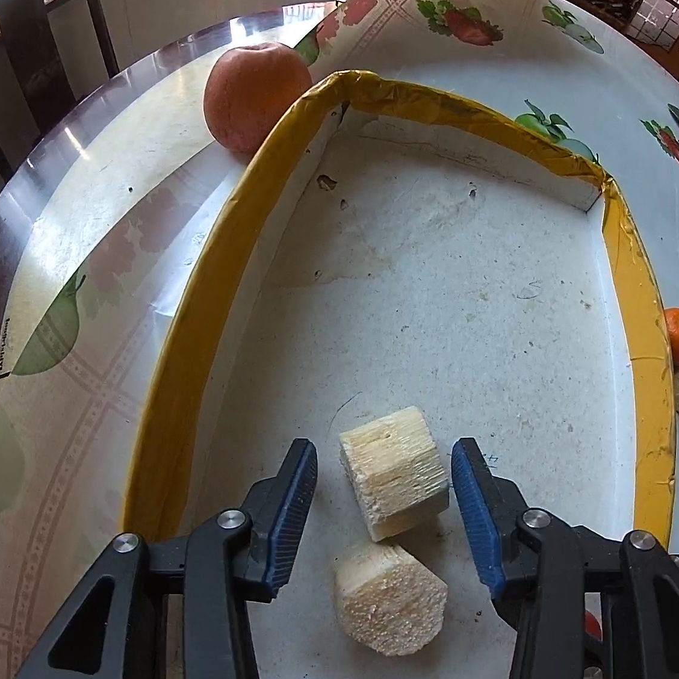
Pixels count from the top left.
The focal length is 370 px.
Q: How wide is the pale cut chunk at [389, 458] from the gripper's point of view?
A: 27 mm.
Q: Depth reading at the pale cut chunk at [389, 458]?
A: 104 mm.
